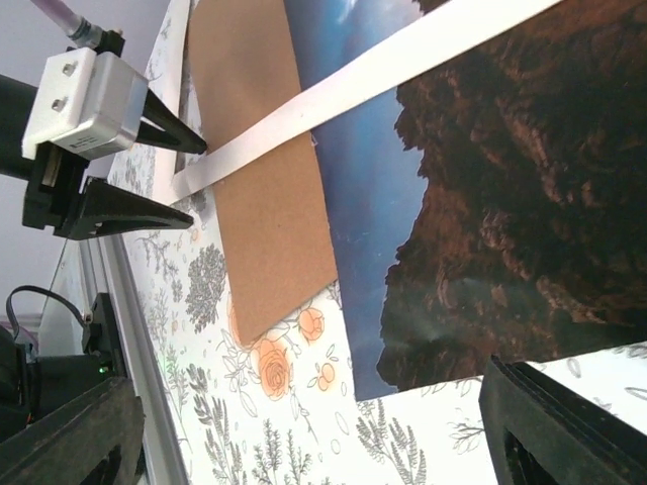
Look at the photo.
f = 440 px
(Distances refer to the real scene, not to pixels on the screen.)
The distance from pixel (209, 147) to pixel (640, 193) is 0.268 m.
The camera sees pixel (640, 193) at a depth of 0.123 m.
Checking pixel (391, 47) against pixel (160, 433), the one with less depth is pixel (391, 47).
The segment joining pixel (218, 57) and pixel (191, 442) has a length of 0.282 m.
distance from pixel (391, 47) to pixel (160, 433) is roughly 0.305 m
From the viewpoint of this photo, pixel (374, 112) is 0.199 m away.
